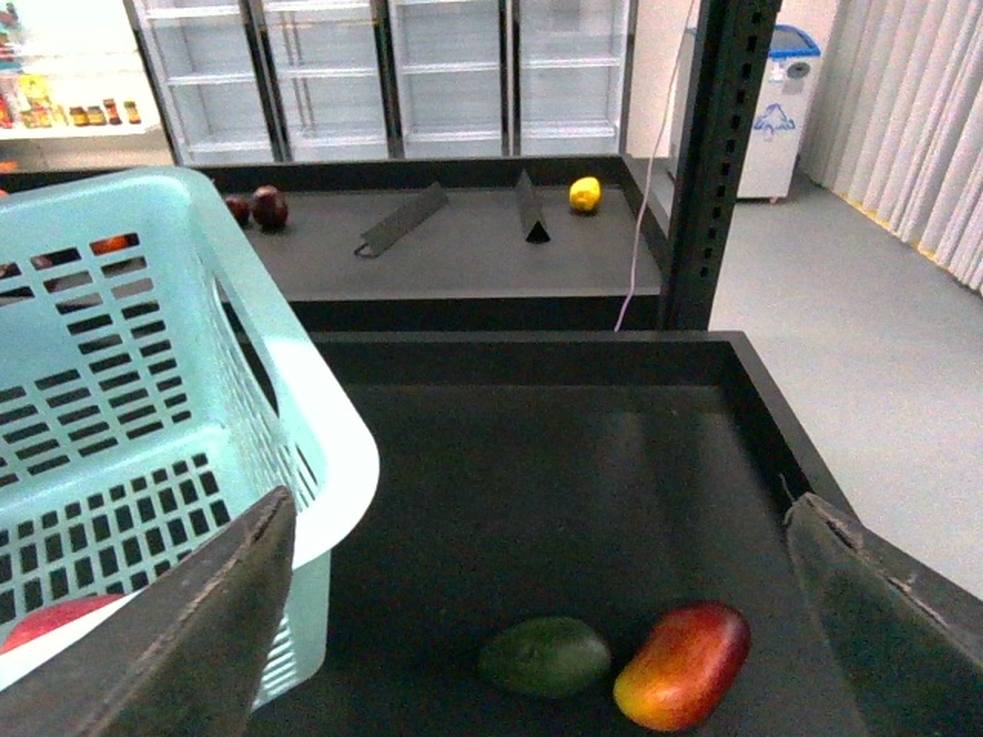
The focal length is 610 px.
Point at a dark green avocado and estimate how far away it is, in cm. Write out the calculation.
Location: (546, 656)
Opposite edges: (476, 665), (608, 652)
Span in the image = sqrt((608 - 476)^2 + (665 - 652)^2) = 133 px
Actual span ≈ 10.1 cm
Depth = focal length * actual span / span in the image = 610 * 10.1 / 133 = 46.3 cm
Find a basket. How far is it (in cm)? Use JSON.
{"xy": [155, 386], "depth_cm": 41.1}
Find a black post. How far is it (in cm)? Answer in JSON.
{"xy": [722, 154], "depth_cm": 67.7}
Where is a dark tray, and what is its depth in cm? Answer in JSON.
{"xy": [538, 446], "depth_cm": 72.0}
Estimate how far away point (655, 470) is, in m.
0.683
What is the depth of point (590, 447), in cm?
71.6
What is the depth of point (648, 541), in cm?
59.8
